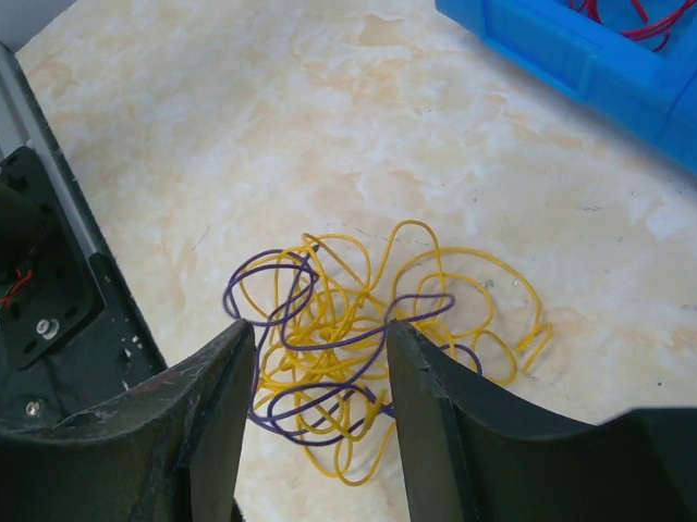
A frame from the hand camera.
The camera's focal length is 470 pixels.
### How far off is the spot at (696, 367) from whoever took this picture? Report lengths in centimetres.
19.7 cm.

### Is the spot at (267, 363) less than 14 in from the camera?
Yes.

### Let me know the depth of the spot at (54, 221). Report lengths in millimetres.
341 mm.

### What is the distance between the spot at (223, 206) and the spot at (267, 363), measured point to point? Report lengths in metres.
0.115 m.

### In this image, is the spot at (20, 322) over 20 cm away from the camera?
Yes.

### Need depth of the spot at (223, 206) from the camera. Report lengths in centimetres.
31.0 cm.

